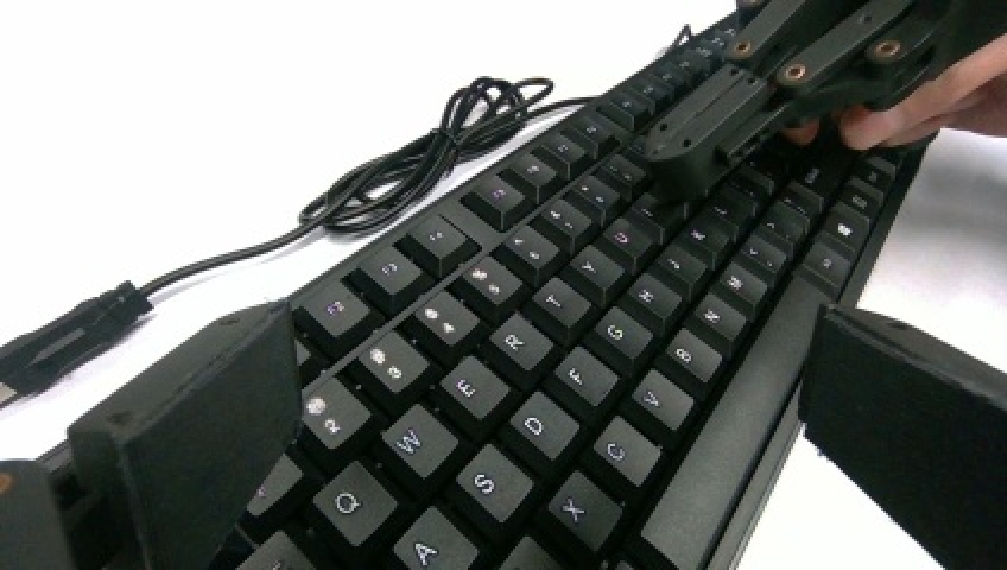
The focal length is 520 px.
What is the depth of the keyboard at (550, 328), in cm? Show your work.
True span ≈ 13.1 cm
Endpoints: (370, 245), (790, 439)
Apparent span = √((790 − 370)² + (439 − 245)²) = 463 px
Depth = focal length × true span / apparent span = 520 × 13.1 / 463 = 14.7 cm
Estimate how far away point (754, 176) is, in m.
0.204
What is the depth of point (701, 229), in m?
0.180
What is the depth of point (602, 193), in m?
0.181
